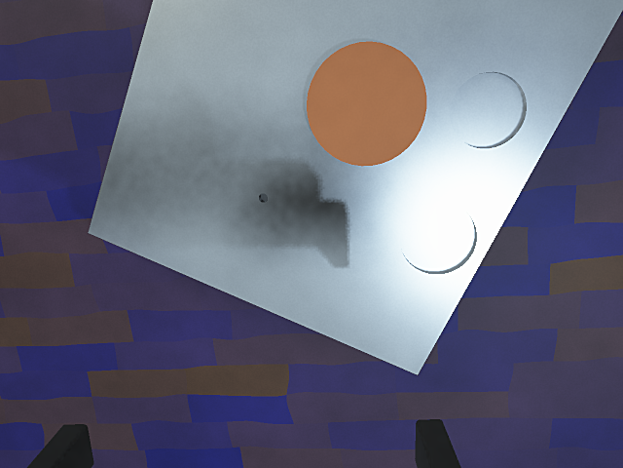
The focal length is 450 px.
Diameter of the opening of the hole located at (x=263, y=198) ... 4 mm
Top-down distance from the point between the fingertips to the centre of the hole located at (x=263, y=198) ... 55 mm
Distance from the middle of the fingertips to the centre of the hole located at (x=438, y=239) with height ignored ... 75 mm
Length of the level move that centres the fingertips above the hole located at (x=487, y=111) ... 124 mm
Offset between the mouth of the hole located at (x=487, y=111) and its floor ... 3 mm
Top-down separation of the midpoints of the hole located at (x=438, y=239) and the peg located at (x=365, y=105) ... 70 mm
